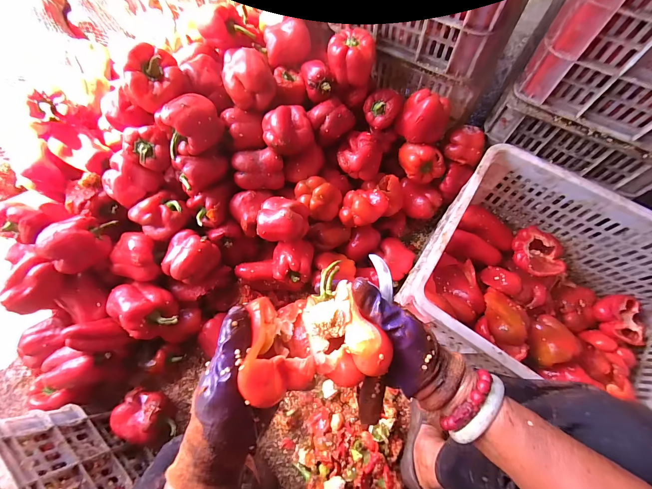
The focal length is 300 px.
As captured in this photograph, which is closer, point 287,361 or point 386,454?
point 287,361

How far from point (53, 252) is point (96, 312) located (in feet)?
0.469

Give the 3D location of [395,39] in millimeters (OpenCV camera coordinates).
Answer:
(139, -411, 606)

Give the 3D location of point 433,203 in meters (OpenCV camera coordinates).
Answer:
(0.271, -0.103, 0.763)

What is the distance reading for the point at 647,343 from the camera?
661mm

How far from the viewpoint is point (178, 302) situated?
648 millimetres

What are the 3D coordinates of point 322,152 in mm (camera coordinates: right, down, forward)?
(-8, -214, 703)

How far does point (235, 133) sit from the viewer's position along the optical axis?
1.979 ft

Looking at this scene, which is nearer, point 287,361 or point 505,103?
point 287,361

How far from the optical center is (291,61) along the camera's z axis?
663mm

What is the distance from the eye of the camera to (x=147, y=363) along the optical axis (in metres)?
0.658

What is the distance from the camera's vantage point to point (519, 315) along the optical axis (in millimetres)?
601

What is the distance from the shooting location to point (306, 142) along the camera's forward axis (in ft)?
2.082

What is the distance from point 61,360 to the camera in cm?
57.6

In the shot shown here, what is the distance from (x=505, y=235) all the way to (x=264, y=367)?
0.617m

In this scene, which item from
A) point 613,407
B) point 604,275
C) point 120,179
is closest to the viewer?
point 613,407

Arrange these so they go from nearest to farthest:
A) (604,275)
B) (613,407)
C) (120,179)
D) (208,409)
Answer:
1. (208,409)
2. (613,407)
3. (120,179)
4. (604,275)

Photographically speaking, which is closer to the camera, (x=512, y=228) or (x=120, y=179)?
(x=120, y=179)

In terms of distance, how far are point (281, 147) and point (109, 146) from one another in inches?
14.72

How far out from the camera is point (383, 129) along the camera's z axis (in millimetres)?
697

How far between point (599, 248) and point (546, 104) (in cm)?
30.9

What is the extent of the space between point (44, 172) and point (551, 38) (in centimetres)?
93.9

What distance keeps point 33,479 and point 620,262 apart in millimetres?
1068
